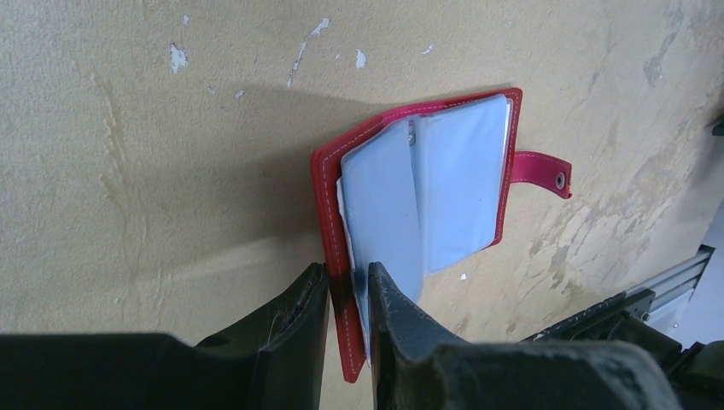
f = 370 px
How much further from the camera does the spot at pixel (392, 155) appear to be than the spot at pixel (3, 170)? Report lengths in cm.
5.2
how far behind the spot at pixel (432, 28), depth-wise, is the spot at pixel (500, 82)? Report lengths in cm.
3.6
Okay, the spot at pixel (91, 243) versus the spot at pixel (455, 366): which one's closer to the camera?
spot at pixel (455, 366)
